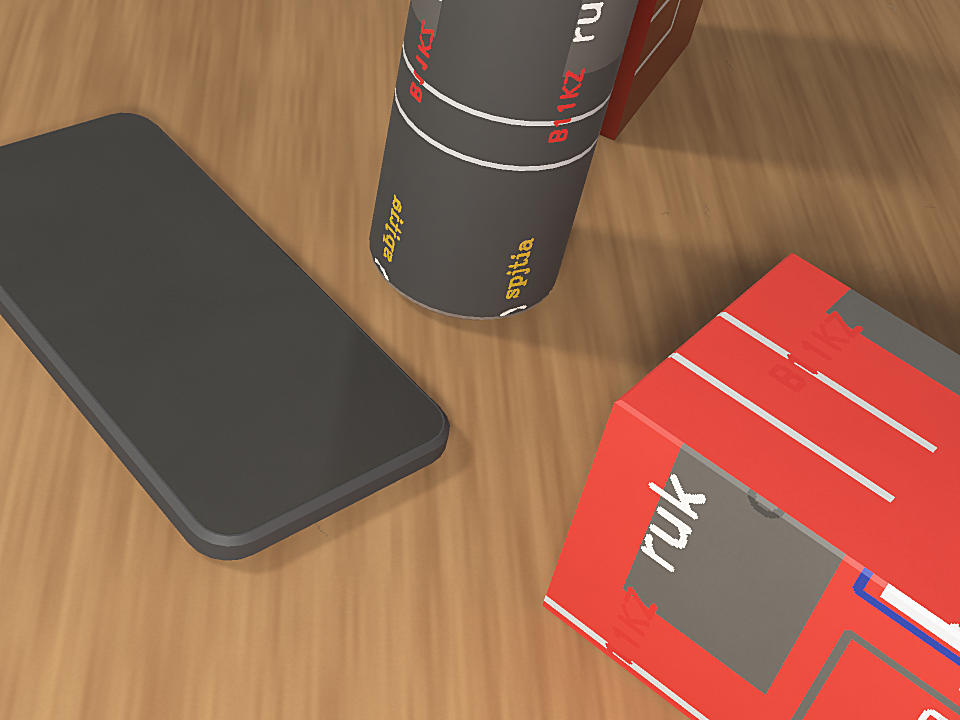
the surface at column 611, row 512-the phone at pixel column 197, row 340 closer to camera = The surface at column 611, row 512.
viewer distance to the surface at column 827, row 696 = 287mm.
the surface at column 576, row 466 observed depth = 366mm.
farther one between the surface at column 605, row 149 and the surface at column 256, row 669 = The surface at column 605, row 149.
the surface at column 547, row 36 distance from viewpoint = 332mm.
